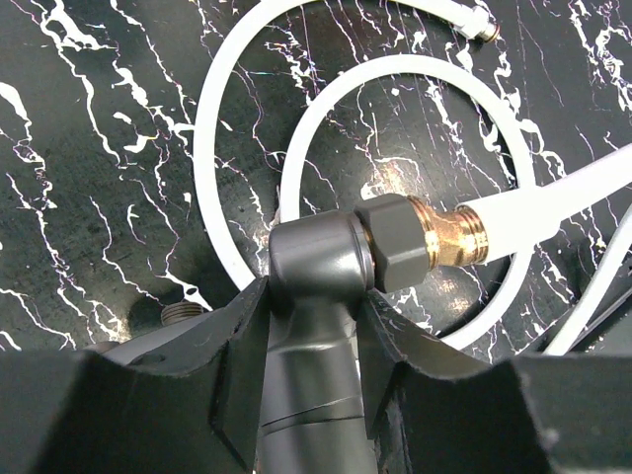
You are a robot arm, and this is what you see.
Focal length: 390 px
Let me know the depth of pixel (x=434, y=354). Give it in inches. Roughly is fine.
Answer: 3 in.
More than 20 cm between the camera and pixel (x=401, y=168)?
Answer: Yep.
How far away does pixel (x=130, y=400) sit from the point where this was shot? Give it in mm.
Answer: 44 mm.
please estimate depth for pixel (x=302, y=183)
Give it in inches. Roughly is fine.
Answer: 12 in.
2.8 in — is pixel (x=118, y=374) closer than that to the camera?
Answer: Yep.
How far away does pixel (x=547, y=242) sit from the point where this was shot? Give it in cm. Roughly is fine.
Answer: 36 cm.
